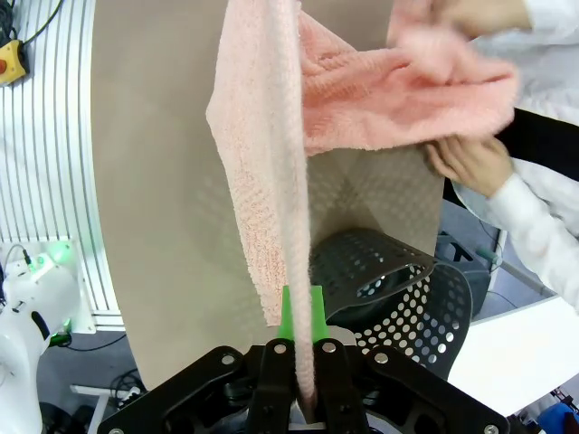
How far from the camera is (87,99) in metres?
0.522

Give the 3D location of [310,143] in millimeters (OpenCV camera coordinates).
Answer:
(27, -104, 420)

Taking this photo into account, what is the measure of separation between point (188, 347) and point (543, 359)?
47.26 inches

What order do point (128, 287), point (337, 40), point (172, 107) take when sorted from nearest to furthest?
point (337, 40) < point (172, 107) < point (128, 287)

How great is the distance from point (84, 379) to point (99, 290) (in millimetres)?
1542

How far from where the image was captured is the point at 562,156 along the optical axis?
31.3 centimetres

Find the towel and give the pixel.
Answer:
(263, 181)

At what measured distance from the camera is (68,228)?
0.590 meters

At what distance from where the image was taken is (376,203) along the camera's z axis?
1.783 ft

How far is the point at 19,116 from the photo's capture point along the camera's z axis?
0.497 m

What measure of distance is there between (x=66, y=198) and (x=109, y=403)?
1.636 meters

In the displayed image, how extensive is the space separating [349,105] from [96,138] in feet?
1.238

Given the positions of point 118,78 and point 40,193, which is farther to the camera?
point 40,193

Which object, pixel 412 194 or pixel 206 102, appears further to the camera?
pixel 412 194

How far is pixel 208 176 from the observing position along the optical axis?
1.575ft

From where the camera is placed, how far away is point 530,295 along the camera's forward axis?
1.694 m

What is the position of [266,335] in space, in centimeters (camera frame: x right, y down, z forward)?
(-4.5, 21.2, 58.6)

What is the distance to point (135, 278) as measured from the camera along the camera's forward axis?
509 millimetres
